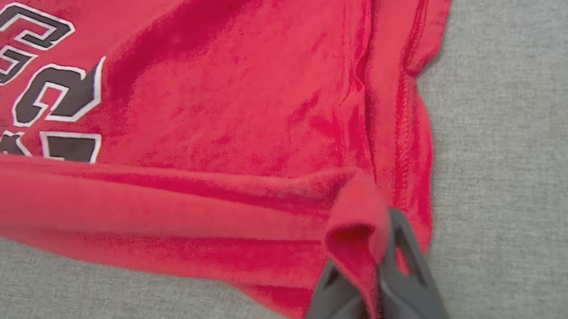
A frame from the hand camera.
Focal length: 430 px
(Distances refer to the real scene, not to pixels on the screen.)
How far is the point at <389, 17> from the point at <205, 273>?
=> about 6.0 inches
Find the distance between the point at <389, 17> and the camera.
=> about 8.5 inches
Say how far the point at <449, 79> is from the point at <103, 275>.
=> about 7.2 inches
